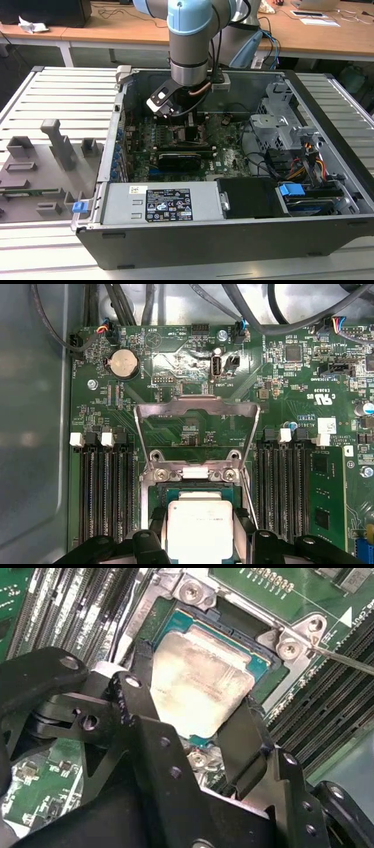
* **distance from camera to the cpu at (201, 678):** 5.6 inches
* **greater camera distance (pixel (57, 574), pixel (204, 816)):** pixel (57, 574)
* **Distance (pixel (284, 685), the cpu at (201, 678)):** 1.6 inches
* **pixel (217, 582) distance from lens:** 5.2 inches
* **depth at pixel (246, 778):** 5.0 inches
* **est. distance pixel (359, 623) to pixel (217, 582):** 2.4 inches
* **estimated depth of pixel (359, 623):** 5.7 inches
